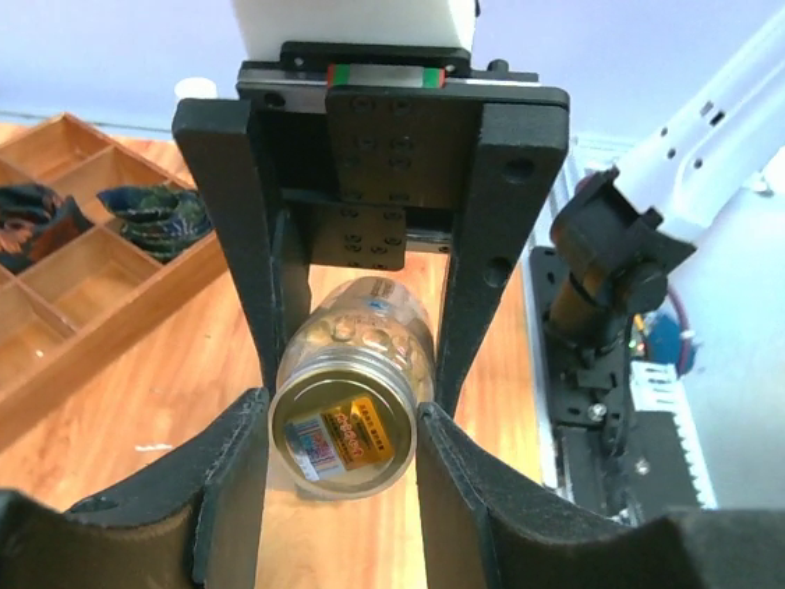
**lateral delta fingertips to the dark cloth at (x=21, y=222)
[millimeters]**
left: 285 millimeters

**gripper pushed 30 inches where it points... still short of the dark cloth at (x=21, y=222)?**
no

